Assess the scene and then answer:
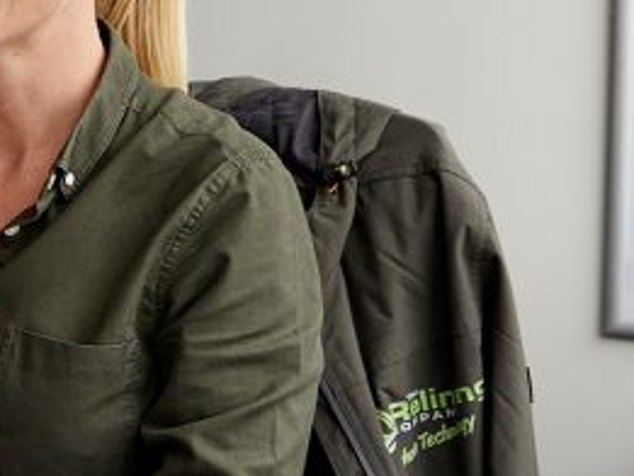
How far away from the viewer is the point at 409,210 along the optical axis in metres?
1.82

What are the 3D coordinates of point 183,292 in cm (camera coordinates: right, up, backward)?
(-11, -5, -153)

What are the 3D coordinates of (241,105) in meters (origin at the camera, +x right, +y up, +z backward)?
(-0.07, 0.13, -1.86)

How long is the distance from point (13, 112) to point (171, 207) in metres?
0.19

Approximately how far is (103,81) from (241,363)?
0.30 m

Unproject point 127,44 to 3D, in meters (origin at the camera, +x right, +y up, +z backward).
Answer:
(-0.18, 0.19, -1.79)

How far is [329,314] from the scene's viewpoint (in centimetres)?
178

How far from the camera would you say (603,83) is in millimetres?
3071

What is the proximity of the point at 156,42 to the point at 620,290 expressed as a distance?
1.47 metres

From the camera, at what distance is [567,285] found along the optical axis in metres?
3.14

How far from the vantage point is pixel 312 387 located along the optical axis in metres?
1.57

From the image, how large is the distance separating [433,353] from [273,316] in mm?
354

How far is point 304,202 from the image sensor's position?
1799 millimetres

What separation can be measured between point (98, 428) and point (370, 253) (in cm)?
40

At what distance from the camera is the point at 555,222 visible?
10.3 ft

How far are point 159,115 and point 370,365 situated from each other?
1.16 feet

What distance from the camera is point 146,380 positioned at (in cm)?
155

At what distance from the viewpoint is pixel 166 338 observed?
1.53 m
